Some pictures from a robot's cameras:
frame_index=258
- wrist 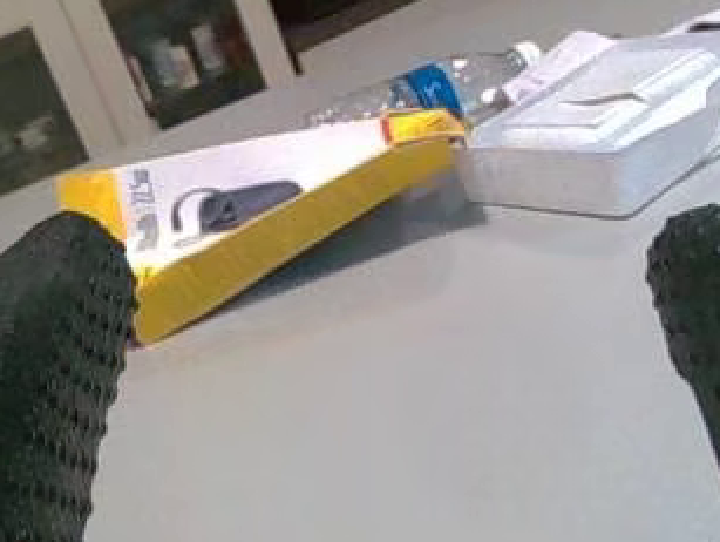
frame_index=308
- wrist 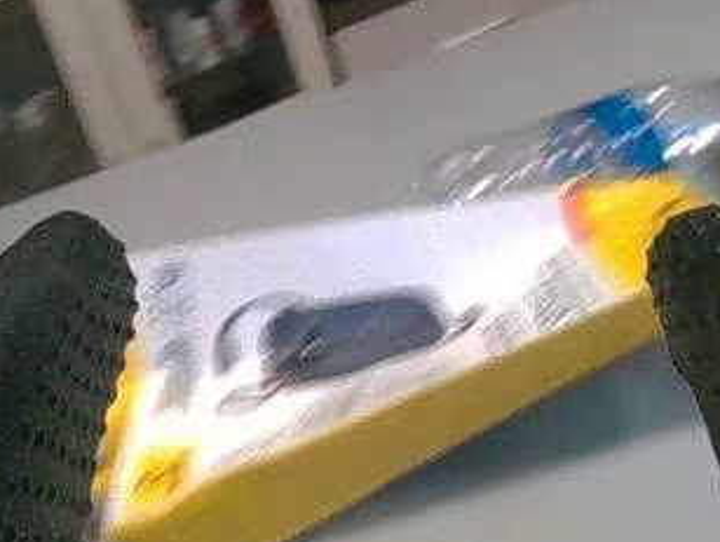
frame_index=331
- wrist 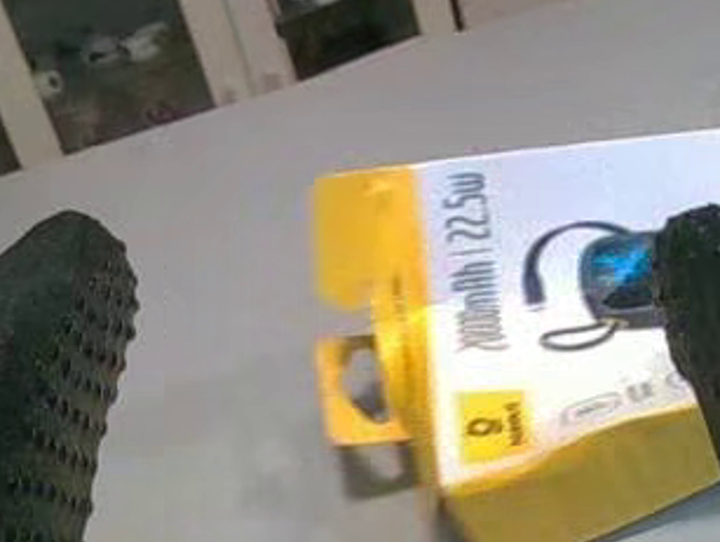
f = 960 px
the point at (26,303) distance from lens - 0.080 m
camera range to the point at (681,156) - 0.275 m
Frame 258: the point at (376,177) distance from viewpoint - 0.438 m
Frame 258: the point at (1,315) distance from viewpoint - 0.075 m
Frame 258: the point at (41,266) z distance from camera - 0.084 m
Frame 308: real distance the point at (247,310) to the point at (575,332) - 0.110 m
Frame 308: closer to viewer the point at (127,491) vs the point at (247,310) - the point at (127,491)
